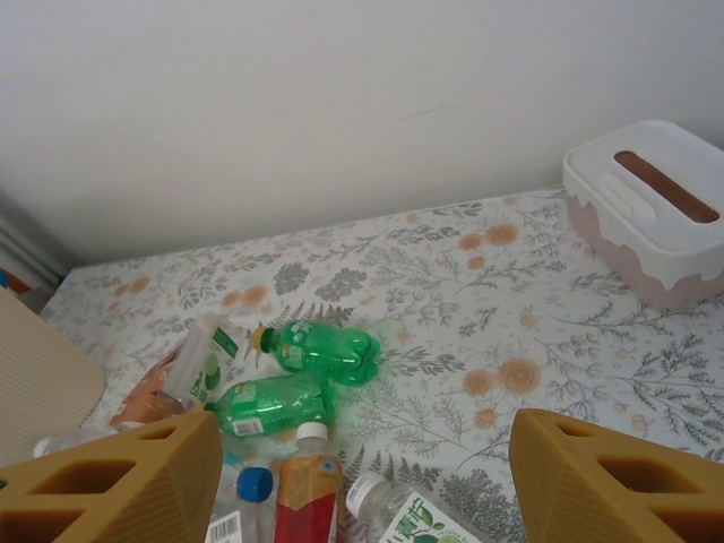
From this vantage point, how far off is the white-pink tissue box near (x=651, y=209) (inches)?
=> approximately 16.2 inches
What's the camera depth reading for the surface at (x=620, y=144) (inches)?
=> approximately 19.3 inches
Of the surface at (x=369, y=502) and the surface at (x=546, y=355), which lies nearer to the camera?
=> the surface at (x=369, y=502)
